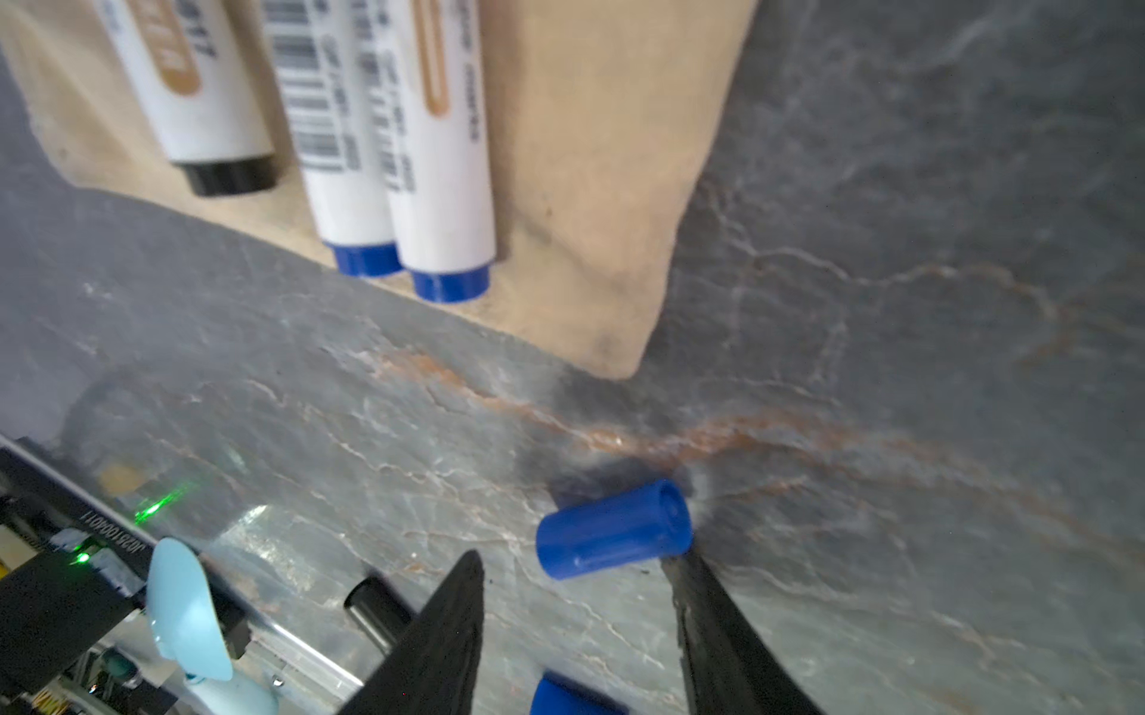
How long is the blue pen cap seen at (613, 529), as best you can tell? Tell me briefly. I make the blue pen cap seen at (613, 529) about 3.5 cm.
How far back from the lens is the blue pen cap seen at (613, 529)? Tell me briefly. Close to 8.3 cm.
